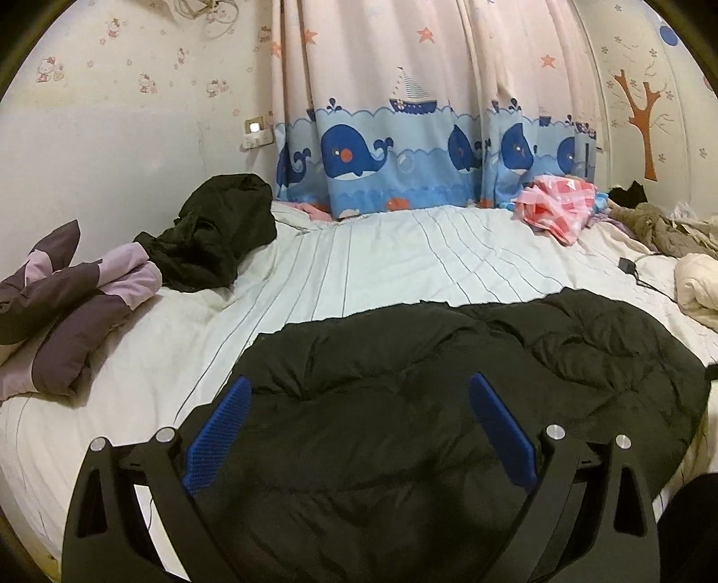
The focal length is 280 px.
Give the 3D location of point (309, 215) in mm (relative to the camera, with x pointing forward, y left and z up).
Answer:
(1039, 195, 320)

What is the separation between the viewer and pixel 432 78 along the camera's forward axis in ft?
2.80

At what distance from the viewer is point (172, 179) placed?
34.84 inches

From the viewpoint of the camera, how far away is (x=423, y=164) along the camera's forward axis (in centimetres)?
101.7

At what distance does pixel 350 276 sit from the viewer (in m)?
0.67

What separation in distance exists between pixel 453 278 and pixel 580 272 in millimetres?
336

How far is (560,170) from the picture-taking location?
980 millimetres

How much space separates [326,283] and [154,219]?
0.76 m

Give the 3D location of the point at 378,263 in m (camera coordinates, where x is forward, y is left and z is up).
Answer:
(0.721, -0.050, 0.089)

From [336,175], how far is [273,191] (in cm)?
31.8

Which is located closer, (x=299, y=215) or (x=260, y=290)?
(x=260, y=290)

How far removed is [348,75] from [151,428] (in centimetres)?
124.4

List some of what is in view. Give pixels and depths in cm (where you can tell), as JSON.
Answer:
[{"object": "crumpled black garment", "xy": [216, 229], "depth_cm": 59.5}, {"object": "purple folded garment", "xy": [67, 296]}, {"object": "white striped bed", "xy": [404, 251], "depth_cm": 76.1}, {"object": "whale-print curtain", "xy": [404, 153], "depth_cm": 99.4}, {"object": "big black puffer jacket", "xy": [449, 381]}]

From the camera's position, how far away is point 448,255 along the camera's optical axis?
2.319ft

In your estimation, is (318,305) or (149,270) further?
(318,305)

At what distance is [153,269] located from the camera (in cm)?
39.0

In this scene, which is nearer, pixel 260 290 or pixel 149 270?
pixel 149 270

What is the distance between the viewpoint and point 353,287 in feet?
2.00
